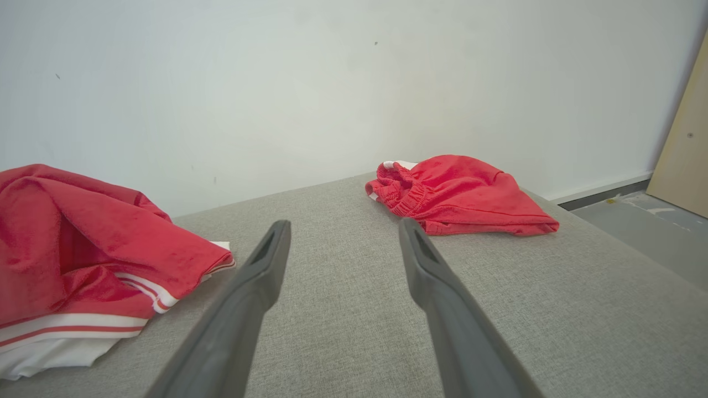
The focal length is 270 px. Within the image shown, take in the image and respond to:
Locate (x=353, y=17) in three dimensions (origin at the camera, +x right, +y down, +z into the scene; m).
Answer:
(0.001, -0.377, 0.496)

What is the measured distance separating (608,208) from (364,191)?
0.906m

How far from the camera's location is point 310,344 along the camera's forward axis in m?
0.199

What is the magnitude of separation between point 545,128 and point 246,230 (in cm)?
75.0

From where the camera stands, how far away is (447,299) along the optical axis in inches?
2.95

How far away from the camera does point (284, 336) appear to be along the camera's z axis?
0.207 metres

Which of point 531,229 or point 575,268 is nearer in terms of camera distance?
point 575,268

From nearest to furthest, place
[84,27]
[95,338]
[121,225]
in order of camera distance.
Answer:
[95,338], [121,225], [84,27]

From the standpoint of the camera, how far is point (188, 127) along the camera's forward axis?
1.718ft

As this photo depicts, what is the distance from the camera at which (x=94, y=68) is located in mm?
450

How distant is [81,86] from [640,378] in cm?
80.1

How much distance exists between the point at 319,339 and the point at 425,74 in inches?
22.32

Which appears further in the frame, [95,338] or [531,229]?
[531,229]

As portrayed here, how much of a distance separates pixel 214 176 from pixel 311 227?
0.361 metres

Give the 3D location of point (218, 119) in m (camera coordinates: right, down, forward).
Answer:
(-0.265, -0.197, 0.527)

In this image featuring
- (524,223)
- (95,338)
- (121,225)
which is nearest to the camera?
(95,338)

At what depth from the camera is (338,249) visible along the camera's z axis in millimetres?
284

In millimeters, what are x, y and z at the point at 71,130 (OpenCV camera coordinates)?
(-529, -166, 483)

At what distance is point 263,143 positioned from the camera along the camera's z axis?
56.4 cm

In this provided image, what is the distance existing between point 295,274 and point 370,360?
0.111 m

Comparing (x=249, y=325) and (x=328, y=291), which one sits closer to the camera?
(x=249, y=325)

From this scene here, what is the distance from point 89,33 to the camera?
1.402ft

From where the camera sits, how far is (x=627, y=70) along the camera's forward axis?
64.5 centimetres
